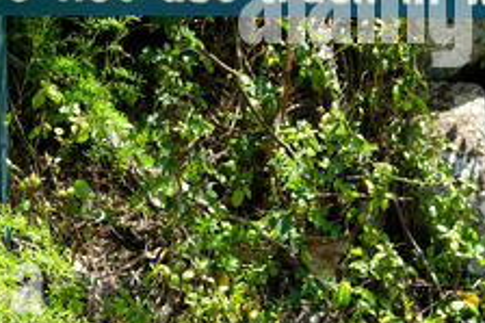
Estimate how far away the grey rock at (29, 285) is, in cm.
299.8
